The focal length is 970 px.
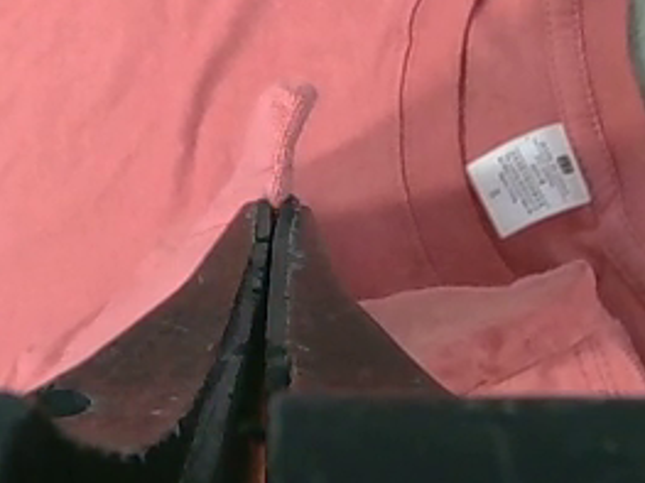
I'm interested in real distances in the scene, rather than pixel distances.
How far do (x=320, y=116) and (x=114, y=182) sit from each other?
0.304 ft

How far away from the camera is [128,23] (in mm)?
374

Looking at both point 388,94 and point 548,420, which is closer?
point 548,420

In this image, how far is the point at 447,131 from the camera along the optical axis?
31.0cm

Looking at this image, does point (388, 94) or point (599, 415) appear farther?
point (388, 94)

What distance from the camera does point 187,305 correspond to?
0.341 feet

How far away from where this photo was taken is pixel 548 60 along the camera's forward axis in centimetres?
29.4

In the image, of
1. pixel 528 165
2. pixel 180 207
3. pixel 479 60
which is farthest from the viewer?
pixel 180 207

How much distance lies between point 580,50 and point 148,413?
9.55 inches

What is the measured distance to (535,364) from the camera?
25.3 centimetres

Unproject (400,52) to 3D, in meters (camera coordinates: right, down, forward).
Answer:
(0.026, -0.063, 0.319)

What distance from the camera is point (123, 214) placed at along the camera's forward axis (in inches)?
14.64

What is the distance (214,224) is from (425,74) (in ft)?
0.298

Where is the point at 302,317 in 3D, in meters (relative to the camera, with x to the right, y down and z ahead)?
(-0.002, 0.007, 0.100)

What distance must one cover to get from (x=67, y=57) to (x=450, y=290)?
0.685 ft

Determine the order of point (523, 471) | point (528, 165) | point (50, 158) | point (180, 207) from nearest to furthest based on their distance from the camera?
point (523, 471) < point (528, 165) < point (180, 207) < point (50, 158)

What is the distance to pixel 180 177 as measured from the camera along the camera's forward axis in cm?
36.0

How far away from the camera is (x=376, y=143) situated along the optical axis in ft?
1.057

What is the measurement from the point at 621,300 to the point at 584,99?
0.060m

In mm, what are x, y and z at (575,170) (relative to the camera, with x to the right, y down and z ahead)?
(75, -21, 286)

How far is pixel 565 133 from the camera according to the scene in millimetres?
290

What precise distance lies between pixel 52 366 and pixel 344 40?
0.170 metres

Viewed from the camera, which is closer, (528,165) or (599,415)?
(599,415)
